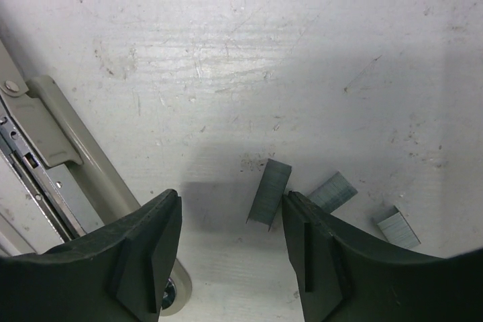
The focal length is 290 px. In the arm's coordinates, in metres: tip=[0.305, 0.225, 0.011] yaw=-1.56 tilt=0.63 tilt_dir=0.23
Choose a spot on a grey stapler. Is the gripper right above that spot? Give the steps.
Grey stapler: pixel (29, 141)
Where the gripper would land: (233, 191)
Error right in the picture ≈ -0.092 m
Error up in the picture ≈ 0.030 m
Picture right, in the arm's axes = (cos(yaw), sin(yaw)) = (cos(-1.56), sin(-1.56)) = (0.011, -1.000)
Picture up, in the arm's axes = (-sin(yaw), cos(yaw)) = (1.000, 0.011)
Move = error right · picture right + error up · picture up = -0.092 · (0.011, -1.000) + 0.030 · (1.000, 0.011) = (0.029, 0.092) m
Target = tip + move = (0.305, 0.225) + (0.029, 0.092) = (0.334, 0.317) m
Distance to move = √(0.029² + 0.092²) = 0.096 m
Lined up (within 0.02 m)? 0.096 ≥ 0.02, so no
